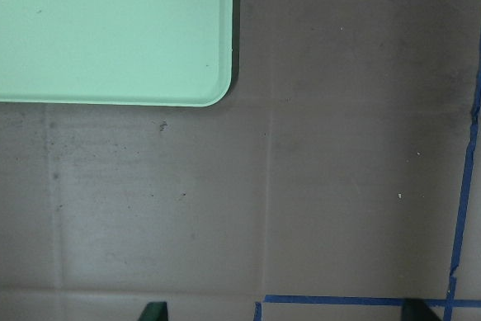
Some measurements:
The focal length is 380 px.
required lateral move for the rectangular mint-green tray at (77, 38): Left.
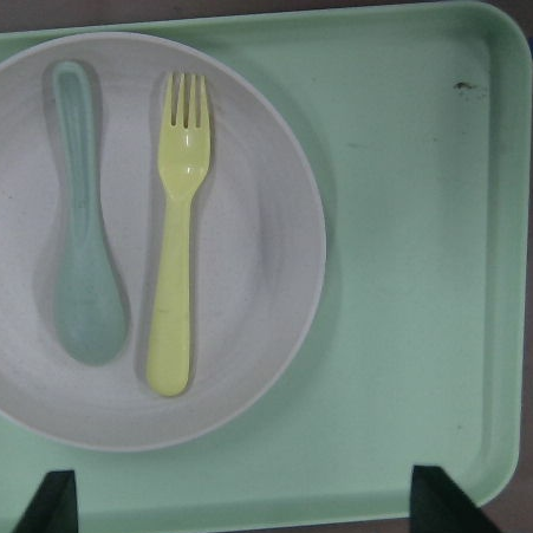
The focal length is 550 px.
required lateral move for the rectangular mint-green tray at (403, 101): Right.
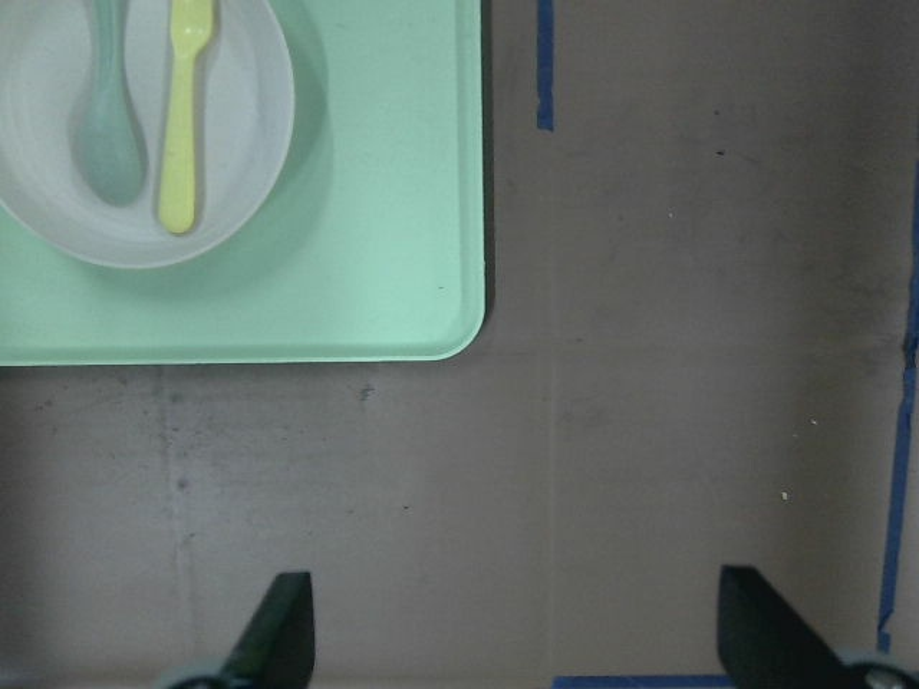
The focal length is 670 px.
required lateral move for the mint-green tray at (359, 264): Left.
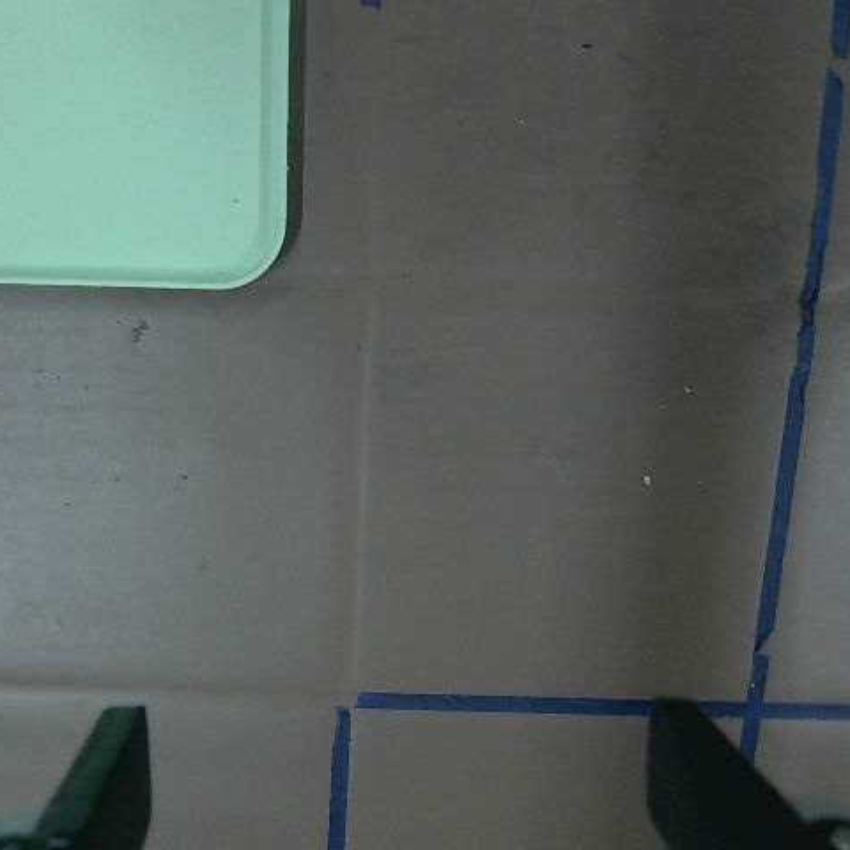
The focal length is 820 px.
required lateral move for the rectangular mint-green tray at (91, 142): Left.
